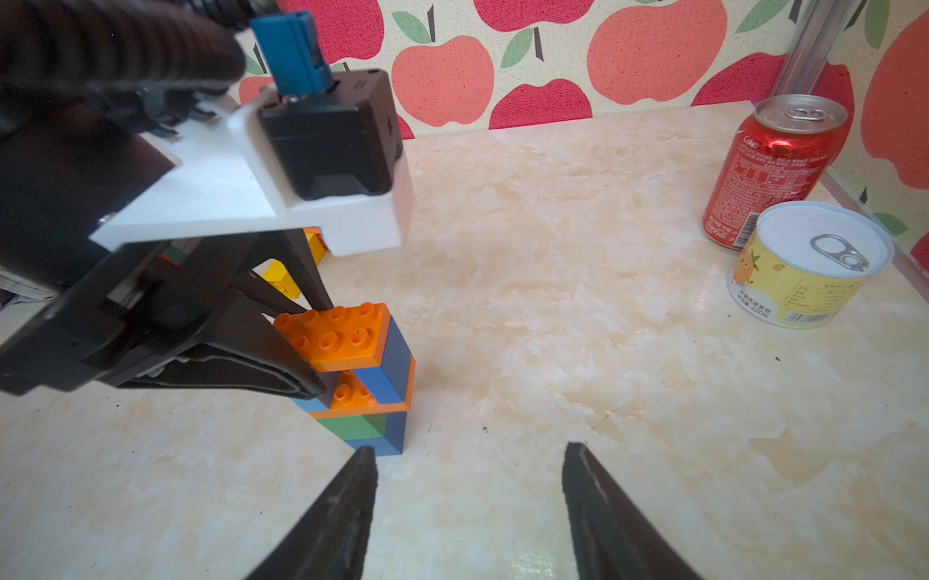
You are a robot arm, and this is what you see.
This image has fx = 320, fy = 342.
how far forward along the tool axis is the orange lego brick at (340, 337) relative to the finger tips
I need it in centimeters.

7.3 cm

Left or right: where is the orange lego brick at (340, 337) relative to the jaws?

left

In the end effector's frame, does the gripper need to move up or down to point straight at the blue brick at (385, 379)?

down

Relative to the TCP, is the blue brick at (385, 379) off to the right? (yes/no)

no

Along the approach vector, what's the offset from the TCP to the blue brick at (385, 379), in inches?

2.7 in

